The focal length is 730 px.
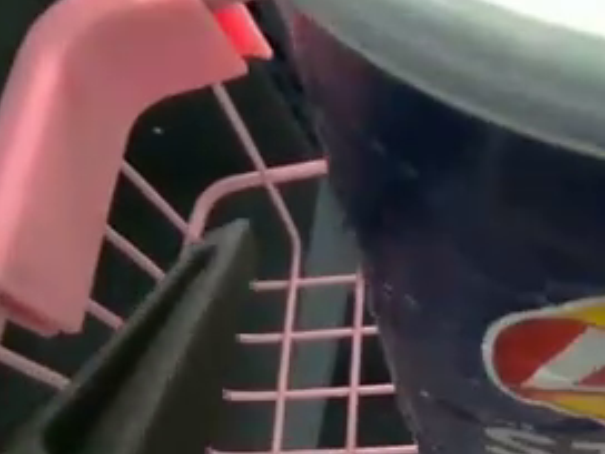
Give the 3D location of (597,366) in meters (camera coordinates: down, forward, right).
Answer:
(0.014, 0.068, 0.029)

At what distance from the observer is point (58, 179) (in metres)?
0.17

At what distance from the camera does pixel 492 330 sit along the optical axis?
2.72 inches

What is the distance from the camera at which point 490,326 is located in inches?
2.70

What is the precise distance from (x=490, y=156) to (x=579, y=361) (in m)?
0.03

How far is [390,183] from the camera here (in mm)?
60

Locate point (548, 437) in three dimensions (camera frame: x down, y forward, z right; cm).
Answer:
(2.7, 8.8, 3.1)

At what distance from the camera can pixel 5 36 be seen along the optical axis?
359mm

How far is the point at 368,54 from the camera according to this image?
0.162ft

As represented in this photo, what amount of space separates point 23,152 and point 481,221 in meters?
0.13

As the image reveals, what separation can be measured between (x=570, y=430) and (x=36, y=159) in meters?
0.12

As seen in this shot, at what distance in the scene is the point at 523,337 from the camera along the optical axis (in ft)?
0.22

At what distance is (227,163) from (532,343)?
361mm

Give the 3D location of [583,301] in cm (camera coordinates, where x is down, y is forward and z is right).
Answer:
(0.6, 5.9, 2.4)

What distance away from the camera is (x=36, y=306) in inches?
6.31

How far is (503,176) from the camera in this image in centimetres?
5.0

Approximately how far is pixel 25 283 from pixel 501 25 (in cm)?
13.5
